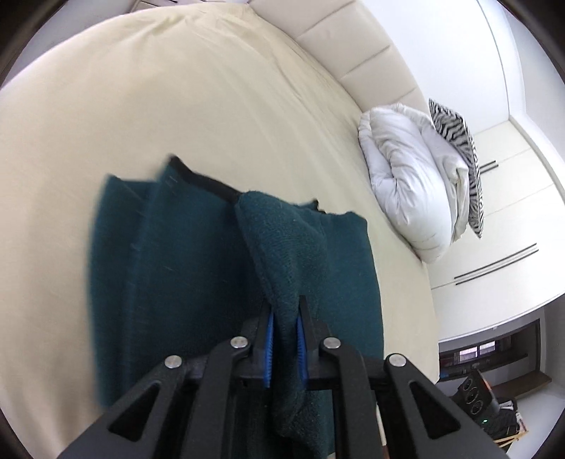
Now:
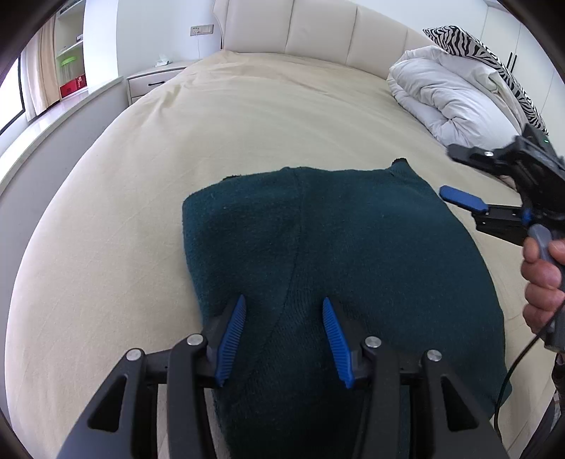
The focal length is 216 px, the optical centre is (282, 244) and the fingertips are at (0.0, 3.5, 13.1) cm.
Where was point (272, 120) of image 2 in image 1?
[234, 101]
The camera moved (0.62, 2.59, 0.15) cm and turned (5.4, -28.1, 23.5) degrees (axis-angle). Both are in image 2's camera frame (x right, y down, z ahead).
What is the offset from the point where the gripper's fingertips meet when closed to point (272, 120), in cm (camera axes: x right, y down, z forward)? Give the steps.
In image 1: (234, 101)
Lens distortion: too large to triangulate
Estimated depth ~ 27.7 cm
Right of the camera ~ -1.6 cm
Down from the camera ~ -17.9 cm
From the fingertips = (right, down, depth) - fingertips = (-1.6, -17.9, 27.7) - (0.0, 3.5, 13.1) = (-1.6, -21.4, 14.6) cm
Would the fingertips close on that exact spot? no
